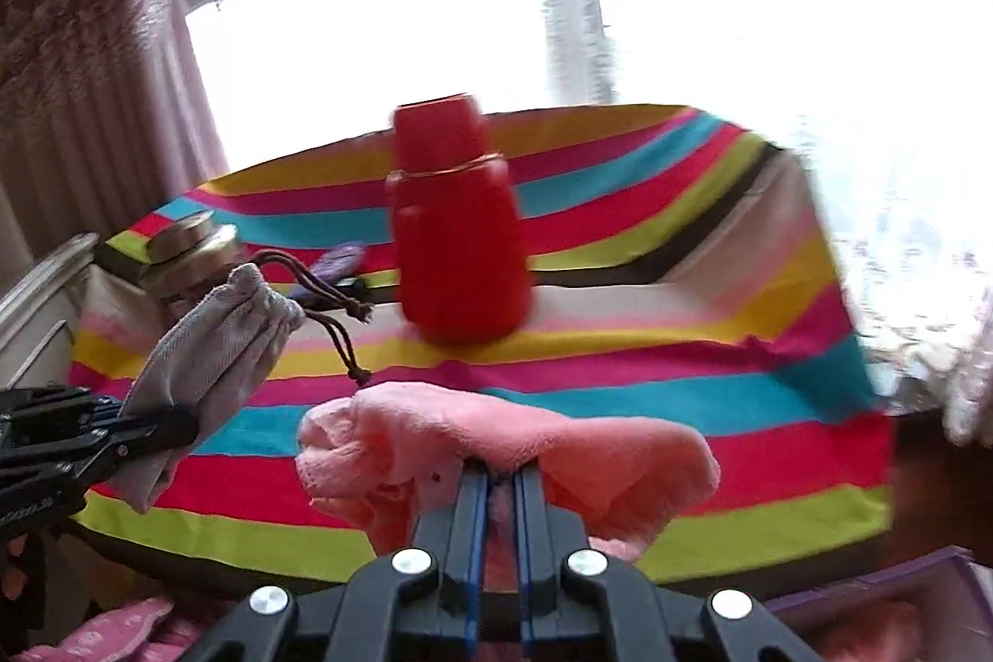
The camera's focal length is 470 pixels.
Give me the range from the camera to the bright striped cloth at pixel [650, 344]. roughly 0.399 meters
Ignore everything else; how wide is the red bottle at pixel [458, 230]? roughly 0.115 meters
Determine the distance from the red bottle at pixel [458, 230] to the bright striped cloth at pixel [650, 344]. roughly 0.193 meters
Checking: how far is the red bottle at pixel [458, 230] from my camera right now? roughly 0.389 meters
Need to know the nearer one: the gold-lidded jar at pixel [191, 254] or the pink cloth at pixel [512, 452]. the pink cloth
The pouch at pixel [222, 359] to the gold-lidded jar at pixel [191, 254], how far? roughly 0.317 meters
